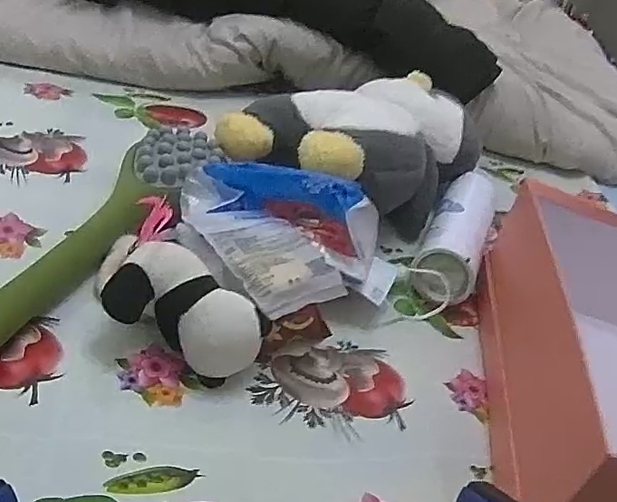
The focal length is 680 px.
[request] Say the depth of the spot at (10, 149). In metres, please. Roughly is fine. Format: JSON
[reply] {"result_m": 0.61}
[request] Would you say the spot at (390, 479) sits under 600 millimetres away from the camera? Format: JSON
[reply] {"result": true}
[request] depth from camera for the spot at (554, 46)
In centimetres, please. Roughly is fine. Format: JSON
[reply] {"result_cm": 131}
